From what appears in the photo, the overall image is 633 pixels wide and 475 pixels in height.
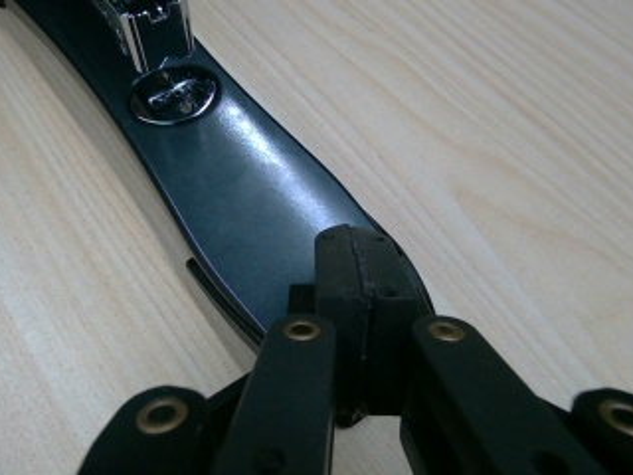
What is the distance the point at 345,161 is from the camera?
5.87 inches

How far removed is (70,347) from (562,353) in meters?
0.14

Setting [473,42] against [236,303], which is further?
[473,42]

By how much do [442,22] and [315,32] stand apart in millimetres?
57

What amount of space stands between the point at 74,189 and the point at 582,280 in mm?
165

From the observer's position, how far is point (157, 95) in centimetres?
13.1

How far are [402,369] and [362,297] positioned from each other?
1.5 centimetres

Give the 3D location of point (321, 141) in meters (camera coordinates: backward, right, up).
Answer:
(-0.152, 0.002, 0.034)

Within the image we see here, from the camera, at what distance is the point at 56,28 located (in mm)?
143

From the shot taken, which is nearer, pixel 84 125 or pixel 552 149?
pixel 84 125

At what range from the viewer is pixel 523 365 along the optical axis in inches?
4.96

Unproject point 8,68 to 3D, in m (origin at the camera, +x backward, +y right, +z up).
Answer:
(-0.149, -0.108, 0.060)

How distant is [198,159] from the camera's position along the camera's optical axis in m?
0.12

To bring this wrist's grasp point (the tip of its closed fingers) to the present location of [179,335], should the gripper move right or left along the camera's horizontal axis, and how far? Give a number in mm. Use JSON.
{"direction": "left", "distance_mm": 45}

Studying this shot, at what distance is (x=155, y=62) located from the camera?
0.381 feet

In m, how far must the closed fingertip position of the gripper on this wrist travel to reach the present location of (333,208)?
0.02

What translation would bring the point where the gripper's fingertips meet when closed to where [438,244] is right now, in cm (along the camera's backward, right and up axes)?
(-2.7, 3.2, 0.4)

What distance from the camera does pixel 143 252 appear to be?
0.13 metres

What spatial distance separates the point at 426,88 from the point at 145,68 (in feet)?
0.34

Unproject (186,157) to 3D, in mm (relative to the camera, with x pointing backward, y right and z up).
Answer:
(-125, -38, 23)

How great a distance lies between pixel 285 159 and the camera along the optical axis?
0.13 m

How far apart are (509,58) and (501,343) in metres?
0.12

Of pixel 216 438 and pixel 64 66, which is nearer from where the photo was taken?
pixel 216 438

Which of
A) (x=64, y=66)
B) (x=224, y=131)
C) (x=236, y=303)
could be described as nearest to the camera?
(x=236, y=303)

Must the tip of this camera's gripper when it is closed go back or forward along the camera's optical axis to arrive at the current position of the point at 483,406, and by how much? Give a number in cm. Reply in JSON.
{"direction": "back", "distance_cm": 5.8}

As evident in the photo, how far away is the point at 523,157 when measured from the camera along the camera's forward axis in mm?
160

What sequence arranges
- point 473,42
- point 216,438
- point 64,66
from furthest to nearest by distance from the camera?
point 473,42
point 64,66
point 216,438
